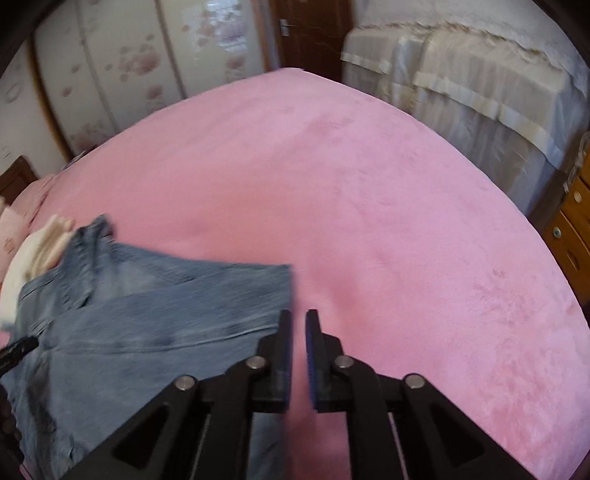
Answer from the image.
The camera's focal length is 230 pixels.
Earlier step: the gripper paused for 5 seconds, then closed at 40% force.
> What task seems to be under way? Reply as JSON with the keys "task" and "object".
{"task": "handling or folding a garment on a bed", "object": "denim garment"}
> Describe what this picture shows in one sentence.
A black gripper is held over a blue-grey denim garment lying on a bed with a pink cover, with furniture around the room behind it.
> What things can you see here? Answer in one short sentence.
I can see a bed with a pink cover, a denim garment, a black gripper, a cream cloth, wooden drawers, flower-patterned panels, a brown door and something draped in a pale frilled cover.
> Which sits closer to the camera, the spot at (168,375) or the jacket located at (144,316), in this frame?
The spot at (168,375), it seems.
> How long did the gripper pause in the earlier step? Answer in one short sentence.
The gripper paused for 5 seconds.
